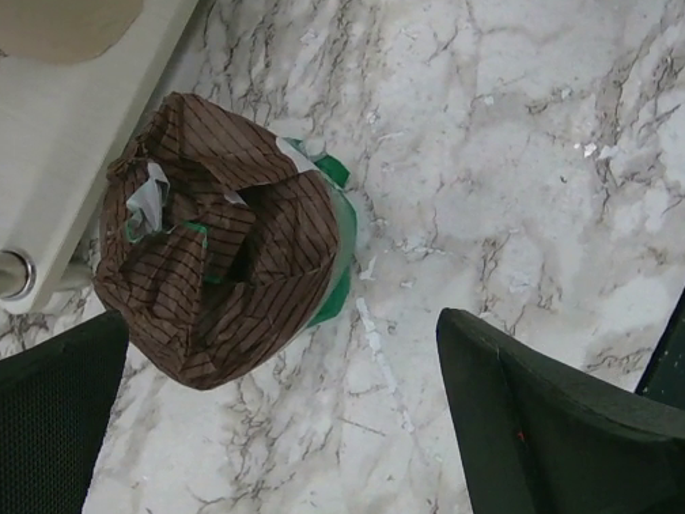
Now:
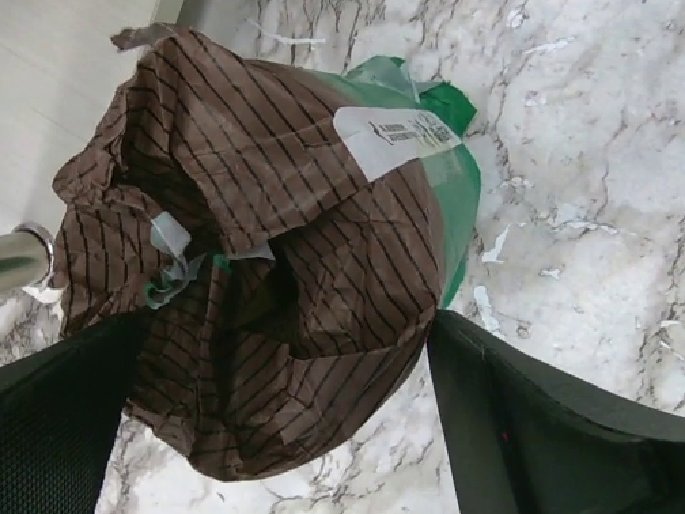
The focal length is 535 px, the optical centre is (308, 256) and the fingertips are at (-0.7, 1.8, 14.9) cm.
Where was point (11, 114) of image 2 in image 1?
[8, 164]
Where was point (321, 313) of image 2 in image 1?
[264, 258]
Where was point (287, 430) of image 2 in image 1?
[245, 340]
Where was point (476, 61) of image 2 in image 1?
[348, 143]
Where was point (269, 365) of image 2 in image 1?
[227, 301]
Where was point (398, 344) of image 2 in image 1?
[319, 270]
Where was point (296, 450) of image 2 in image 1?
[251, 355]
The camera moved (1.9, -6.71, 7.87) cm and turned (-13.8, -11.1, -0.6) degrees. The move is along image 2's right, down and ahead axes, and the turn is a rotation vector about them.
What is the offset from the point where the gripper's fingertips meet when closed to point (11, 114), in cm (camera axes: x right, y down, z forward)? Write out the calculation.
Same point in image 1: (8, 164)
Lens distortion: small
Corrected for the turn = (8, 164) rotated by (13.8, 11.1, 0.6) degrees = (118, 34)
Parallax in x = 118 - 11 = 107 px
Pixels from centre = 118 - 308 = -190 px
Depth = (focal length · move right - pixels from centre · move ahead) / parallax = (535 · 1.9 - (-190) · 7.87) / 107 = (1016.5 - (-1495.3)) / 107 = 2511.8 / 107 = 23.5 cm
Right of the camera ≈ -13.2 cm
Down from the camera ≈ -6.3 cm
Offset = (right, down, depth) - fingertips = (-13.2, -6.3, 23.5) - (-0.7, 1.8, 14.9) = (-12.5, -8.1, 8.6) cm
Between the fingers? no
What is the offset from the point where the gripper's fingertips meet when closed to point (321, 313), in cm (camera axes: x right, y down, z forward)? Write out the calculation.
Same point in image 1: (264, 258)
Lens distortion: small
Corrected for the turn = (264, 258) rotated by (13.8, 11.1, 0.6) degrees = (369, 126)
Parallax in y = 126 - 313 = -187 px
Pixels from centre = 126 - 256 = -130 px
Depth = (focal length · move down - pixels from centre · move ahead) / parallax = (535 · (-6.71) - (-130) · 7.87) / (-187) = (-3589.85 - (-1023.1)) / (-187) = -2566.75 / (-187) = 13.7 cm
Right of the camera = (x - centre x) · depth / focal length = (321 - 308) · 13.7 / 535 = 0.3 cm
Down from the camera = (y - centre y) · depth / focal length = (313 - 256) · 13.7 / 535 = 1.5 cm
Offset = (right, down, depth) - fingertips = (0.3, 1.5, 13.7) - (-0.7, 1.8, 14.9) = (1.0, -0.3, -1.2) cm
Between the fingers? maybe
